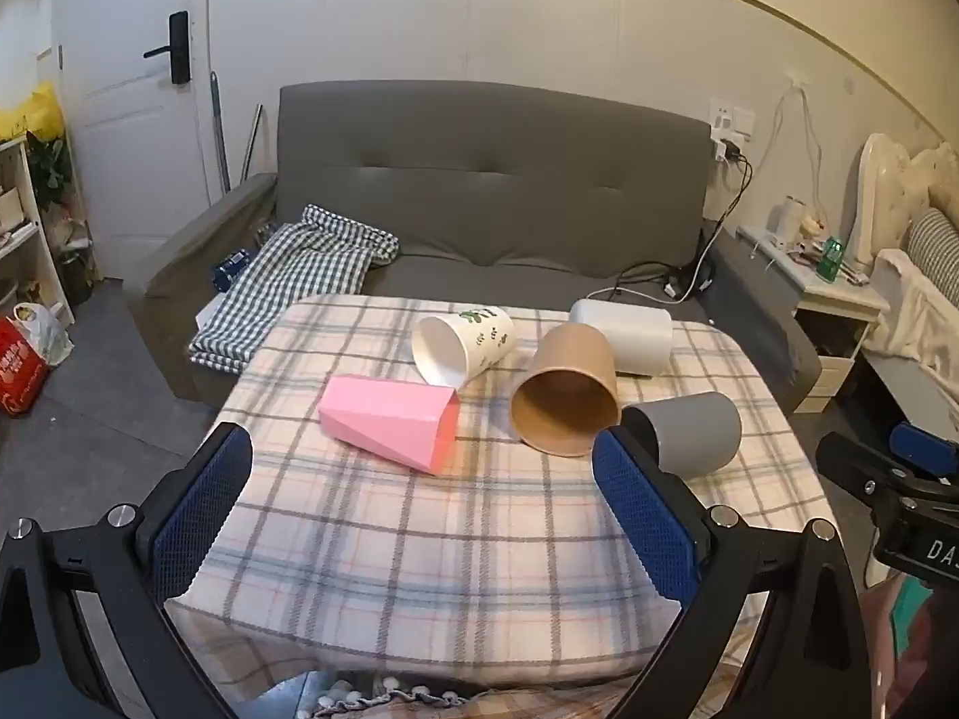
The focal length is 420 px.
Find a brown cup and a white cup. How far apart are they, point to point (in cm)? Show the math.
Brown cup: at (565, 397), depth ~ 36.5 cm
White cup: at (453, 348), depth ~ 36.0 cm
Difference across the image ~ 11.6 cm
Depth difference = 36.5 - 36.0 = 0.5 cm
Straight-line distance = sqrt(difference across the image**2 + depth difference**2) = sqrt(11.6**2 + 0.5**2) = 11.6 cm
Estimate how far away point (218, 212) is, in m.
0.94
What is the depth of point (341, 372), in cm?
39.7
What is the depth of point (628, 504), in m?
0.08
